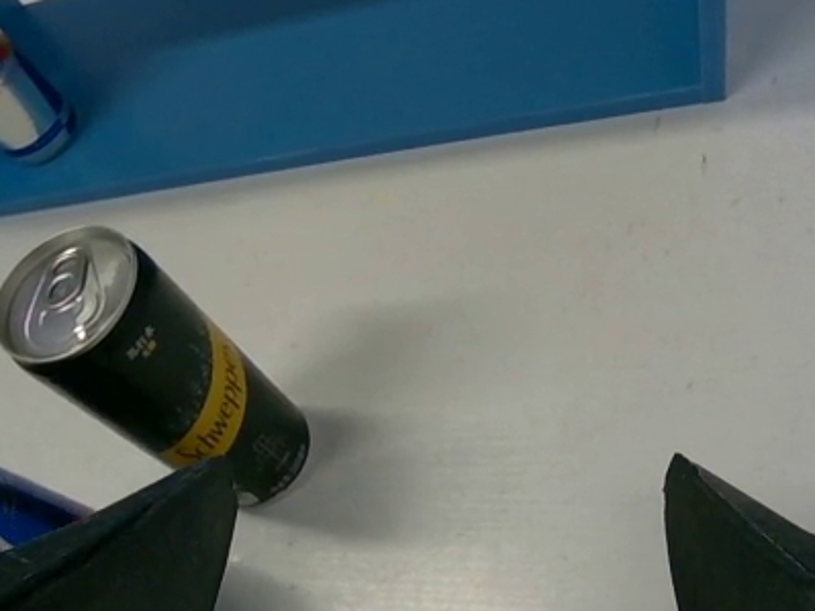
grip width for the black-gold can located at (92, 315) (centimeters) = 5.2
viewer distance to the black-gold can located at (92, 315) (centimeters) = 25.7
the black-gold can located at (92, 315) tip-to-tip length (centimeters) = 14.5
